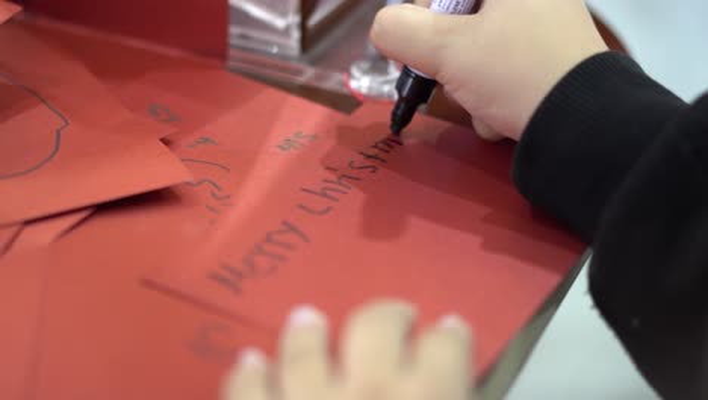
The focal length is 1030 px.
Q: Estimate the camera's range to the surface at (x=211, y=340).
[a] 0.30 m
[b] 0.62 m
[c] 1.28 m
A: [a] 0.30 m
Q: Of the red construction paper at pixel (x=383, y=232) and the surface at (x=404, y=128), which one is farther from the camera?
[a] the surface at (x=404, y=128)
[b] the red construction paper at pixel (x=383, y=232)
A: [a] the surface at (x=404, y=128)
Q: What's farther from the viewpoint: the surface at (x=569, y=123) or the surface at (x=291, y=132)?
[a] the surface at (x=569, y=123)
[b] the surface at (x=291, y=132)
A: [b] the surface at (x=291, y=132)
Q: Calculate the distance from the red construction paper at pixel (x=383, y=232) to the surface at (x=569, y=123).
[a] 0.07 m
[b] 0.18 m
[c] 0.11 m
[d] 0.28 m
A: [a] 0.07 m
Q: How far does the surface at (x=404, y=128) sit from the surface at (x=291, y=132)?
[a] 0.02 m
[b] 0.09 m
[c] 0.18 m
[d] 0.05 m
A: [d] 0.05 m
